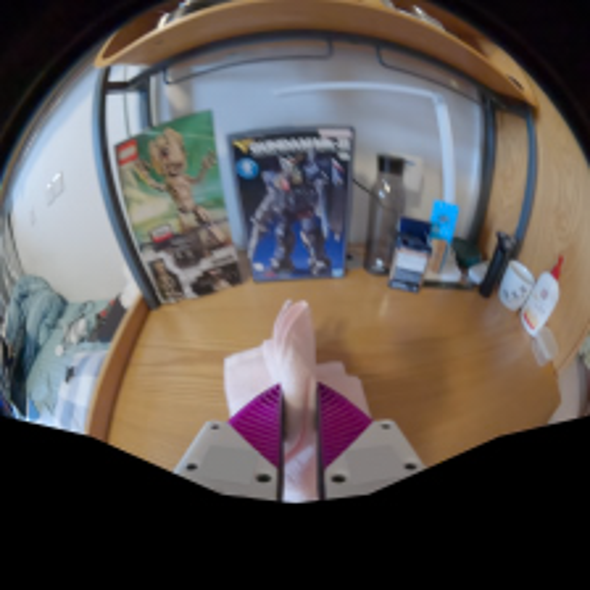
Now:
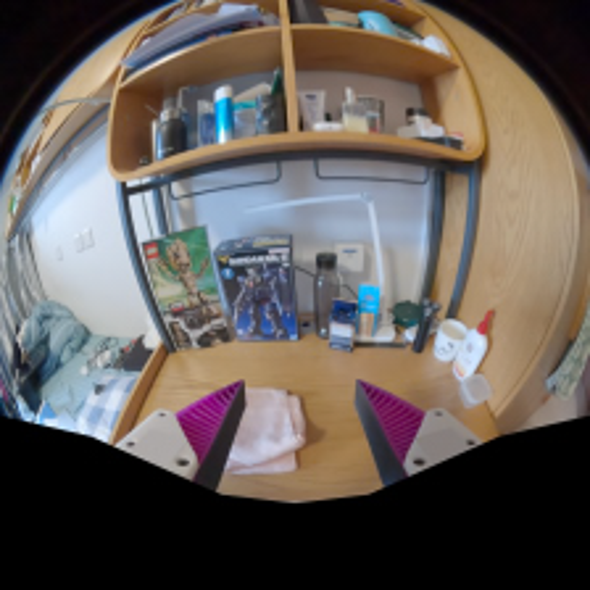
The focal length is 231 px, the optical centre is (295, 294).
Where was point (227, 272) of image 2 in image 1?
[247, 166]
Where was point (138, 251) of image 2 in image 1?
[108, 156]
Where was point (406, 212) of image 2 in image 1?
[460, 135]
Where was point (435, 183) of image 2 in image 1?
[486, 116]
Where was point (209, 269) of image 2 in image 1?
[214, 171]
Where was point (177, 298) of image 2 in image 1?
[162, 221]
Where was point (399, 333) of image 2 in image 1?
[463, 272]
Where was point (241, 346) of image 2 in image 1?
[258, 289]
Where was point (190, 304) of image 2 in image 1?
[183, 227]
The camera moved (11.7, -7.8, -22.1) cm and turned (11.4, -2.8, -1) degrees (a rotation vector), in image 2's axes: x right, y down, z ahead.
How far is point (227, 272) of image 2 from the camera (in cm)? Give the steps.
Same point in image 1: (247, 166)
Lens distortion: too large to triangulate
Depth by eye: about 57.3 cm
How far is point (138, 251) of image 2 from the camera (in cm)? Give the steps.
Same point in image 1: (108, 156)
Lens distortion: too large to triangulate
Depth by eye: about 51.1 cm
